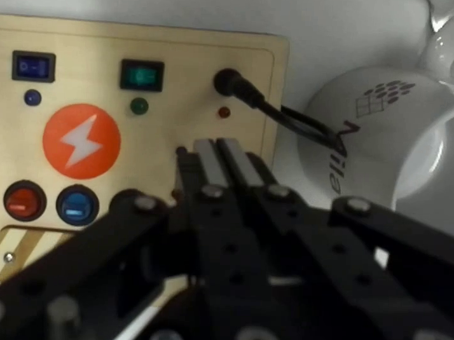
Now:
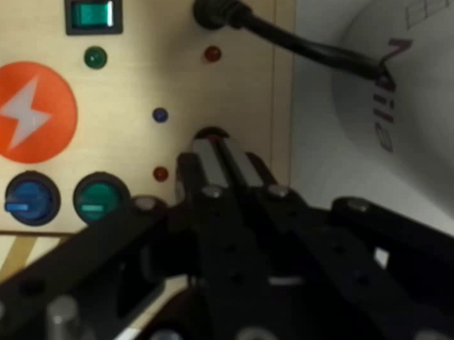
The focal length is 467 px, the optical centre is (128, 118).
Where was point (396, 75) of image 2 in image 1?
[348, 146]
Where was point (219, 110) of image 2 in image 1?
hidden
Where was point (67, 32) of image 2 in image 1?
[120, 86]
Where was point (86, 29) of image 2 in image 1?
[135, 85]
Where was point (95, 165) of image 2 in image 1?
[129, 184]
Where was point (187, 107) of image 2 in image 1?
hidden
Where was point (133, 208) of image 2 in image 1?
on the gripper
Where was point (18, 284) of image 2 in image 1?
on the gripper
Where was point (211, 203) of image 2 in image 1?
on the gripper
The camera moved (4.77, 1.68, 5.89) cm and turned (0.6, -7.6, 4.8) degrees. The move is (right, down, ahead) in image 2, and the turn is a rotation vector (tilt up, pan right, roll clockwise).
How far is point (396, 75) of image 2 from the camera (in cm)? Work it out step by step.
In image 1: (348, 146)
Lens distortion: small
Without the rotation = (348, 146) rotated by (-0.6, 7.6, -4.8) degrees = (431, 131)
Parallax in y = 131 - 75 = 56 px
Pixels from centre = 131 - 118 = 13 px
Depth = (focal length × move down - pixels from centre × move ahead) / parallax = (467 × 1.68 - 13 × 5.89) / 56 = (784.56 - 76.57) / 56 = 707.99 / 56 = 12.6 cm
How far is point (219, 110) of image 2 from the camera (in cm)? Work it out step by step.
In image 1: hidden, so can't triangulate
Depth ≈ 16.8 cm
